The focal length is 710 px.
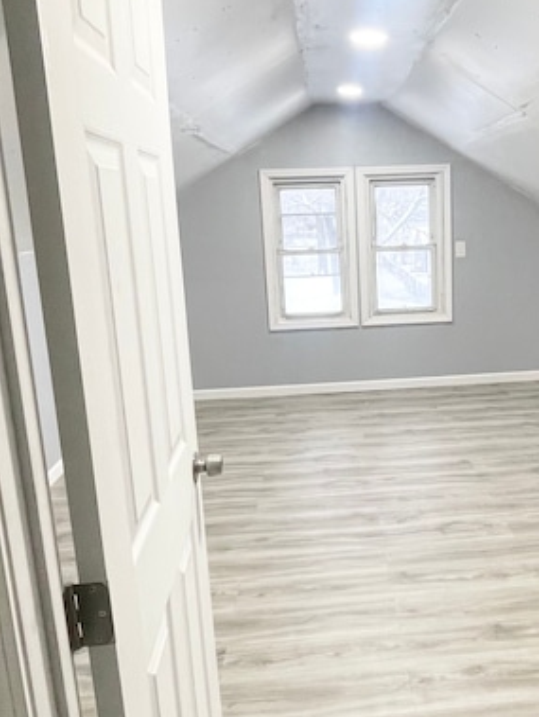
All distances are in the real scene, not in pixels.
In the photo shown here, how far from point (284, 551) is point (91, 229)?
2.51 metres

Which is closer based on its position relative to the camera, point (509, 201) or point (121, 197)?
point (121, 197)

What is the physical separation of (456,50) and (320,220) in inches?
108

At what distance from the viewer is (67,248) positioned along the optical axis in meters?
0.87

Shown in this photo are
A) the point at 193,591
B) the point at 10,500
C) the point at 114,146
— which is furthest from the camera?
the point at 193,591

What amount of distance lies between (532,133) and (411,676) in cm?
273

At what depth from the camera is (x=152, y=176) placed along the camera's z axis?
140 cm

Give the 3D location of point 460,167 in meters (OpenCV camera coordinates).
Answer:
(1.52, -1.52, 5.41)

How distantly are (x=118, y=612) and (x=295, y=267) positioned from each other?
495cm

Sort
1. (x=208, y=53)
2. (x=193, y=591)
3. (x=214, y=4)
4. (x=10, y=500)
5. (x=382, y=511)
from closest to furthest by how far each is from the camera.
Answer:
(x=10, y=500)
(x=193, y=591)
(x=214, y=4)
(x=208, y=53)
(x=382, y=511)

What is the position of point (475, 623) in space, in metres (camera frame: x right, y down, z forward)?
(0.76, 0.96, 2.52)

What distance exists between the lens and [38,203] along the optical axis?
851 mm

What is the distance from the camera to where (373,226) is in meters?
5.63

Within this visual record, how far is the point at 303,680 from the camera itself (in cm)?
235

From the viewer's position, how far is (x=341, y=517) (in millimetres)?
3523

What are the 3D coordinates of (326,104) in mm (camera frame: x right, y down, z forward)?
(459, -1927, 5350)

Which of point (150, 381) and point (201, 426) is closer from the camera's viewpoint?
point (150, 381)

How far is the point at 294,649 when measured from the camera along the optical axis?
2.51 metres

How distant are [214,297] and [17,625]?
4.97m

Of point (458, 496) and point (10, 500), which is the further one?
point (458, 496)

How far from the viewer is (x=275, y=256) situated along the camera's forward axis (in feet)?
18.7

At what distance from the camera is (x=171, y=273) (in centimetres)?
153

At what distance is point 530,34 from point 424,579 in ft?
6.95
